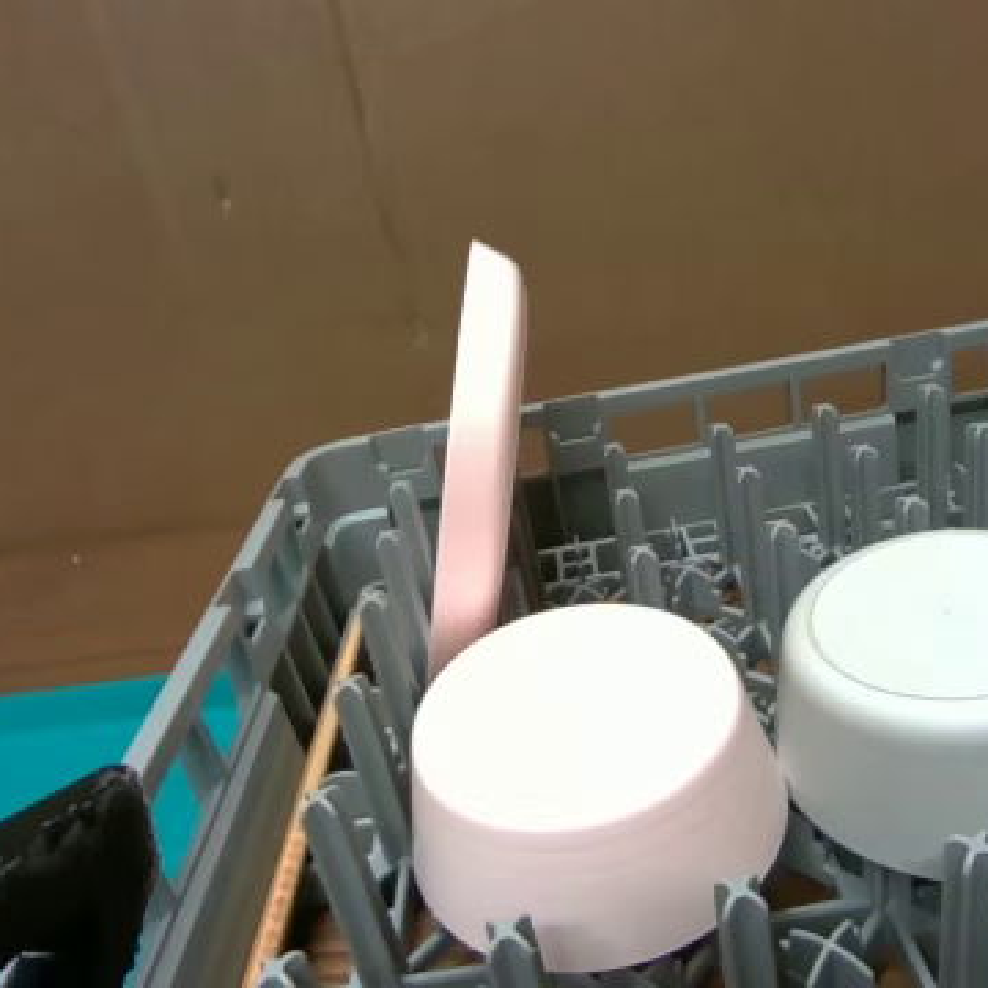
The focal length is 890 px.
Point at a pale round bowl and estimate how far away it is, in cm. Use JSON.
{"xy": [596, 780], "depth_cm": 23.1}
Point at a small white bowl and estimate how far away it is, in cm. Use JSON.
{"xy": [970, 673], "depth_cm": 23.2}
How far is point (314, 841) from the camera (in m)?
0.240
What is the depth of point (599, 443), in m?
0.481
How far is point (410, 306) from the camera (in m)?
0.588
